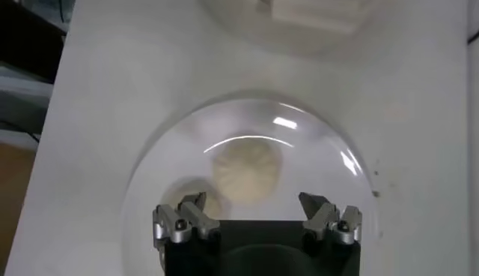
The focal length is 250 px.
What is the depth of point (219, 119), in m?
0.298
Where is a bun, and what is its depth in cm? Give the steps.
Position in the image: (244, 172)
Endpoints: (212, 171), (280, 171)
Size in the image = 280 − 212 = 68 px
Physical size ≈ 8.5 cm
Distance = focal length × physical size / size in the image = 250 × 8.5 / 68 = 31.2 cm
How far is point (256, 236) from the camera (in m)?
0.146
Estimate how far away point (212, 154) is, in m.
0.302
